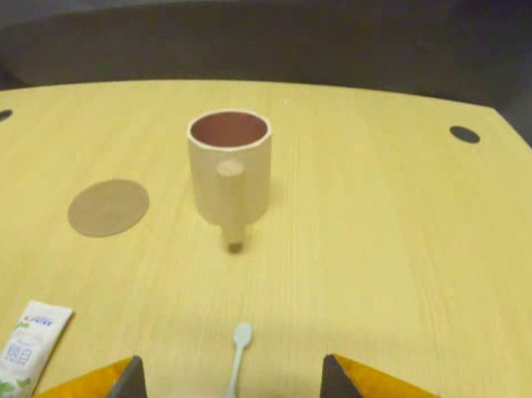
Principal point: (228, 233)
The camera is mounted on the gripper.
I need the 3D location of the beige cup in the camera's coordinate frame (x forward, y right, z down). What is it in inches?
(13.8, 0.0, -4.3)
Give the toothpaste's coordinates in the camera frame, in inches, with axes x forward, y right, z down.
(11.0, -6.3, 3.3)
